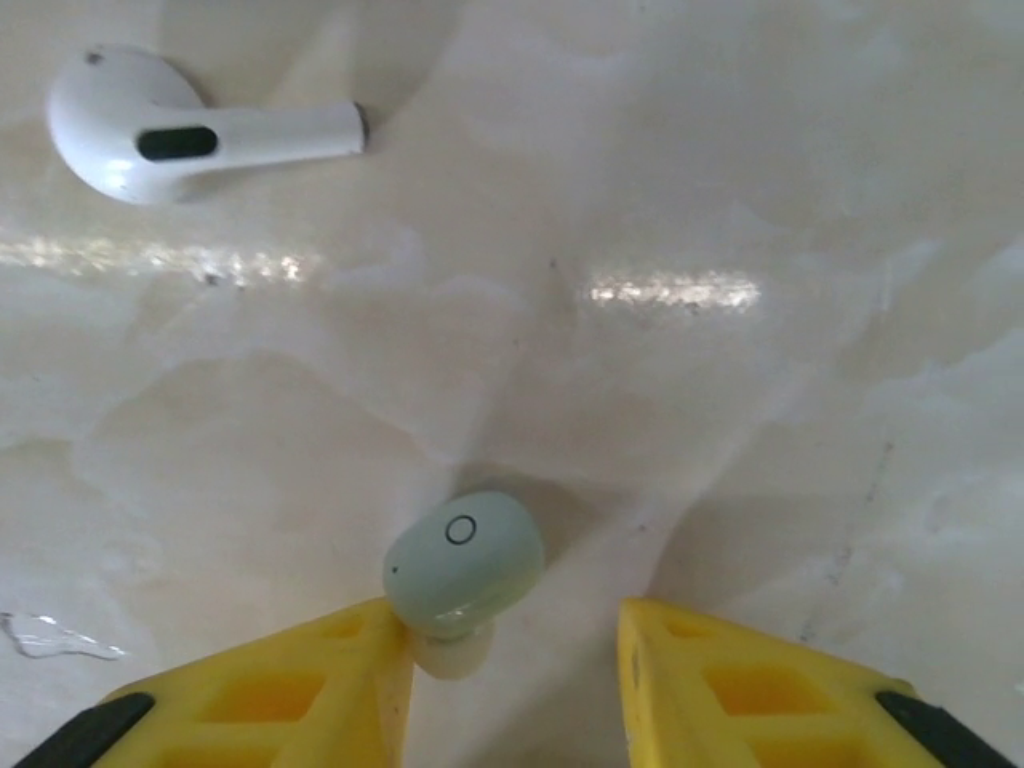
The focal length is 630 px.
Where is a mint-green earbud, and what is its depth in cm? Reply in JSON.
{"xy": [464, 559], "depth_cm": 8.0}
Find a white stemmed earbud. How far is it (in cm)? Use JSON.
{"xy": [176, 138], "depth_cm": 6.4}
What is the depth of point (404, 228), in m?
0.08
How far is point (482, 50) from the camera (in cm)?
7.6
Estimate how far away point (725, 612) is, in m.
0.10
